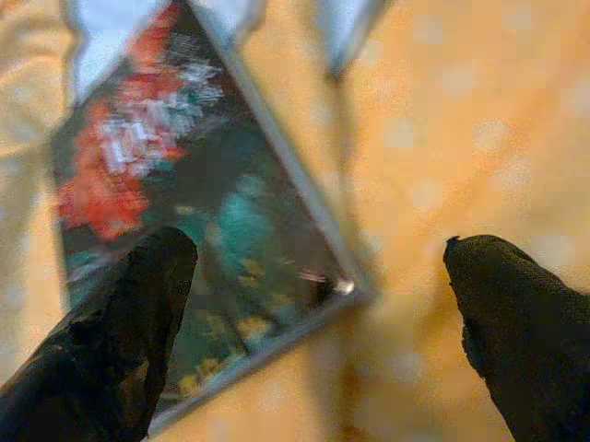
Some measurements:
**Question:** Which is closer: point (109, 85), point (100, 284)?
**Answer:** Point (100, 284).

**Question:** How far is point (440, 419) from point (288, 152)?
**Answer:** My estimate is 9.8 centimetres.

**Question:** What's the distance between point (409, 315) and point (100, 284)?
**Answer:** ~8.5 centimetres

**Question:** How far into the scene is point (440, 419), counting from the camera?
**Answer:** 9.9 centimetres or so.

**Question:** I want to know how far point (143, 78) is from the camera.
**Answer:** Around 19.7 centimetres.

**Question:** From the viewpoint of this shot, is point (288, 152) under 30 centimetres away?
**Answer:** yes

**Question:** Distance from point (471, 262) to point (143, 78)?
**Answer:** Roughly 18.4 centimetres in a straight line.

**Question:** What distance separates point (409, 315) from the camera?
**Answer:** Around 11.2 centimetres.

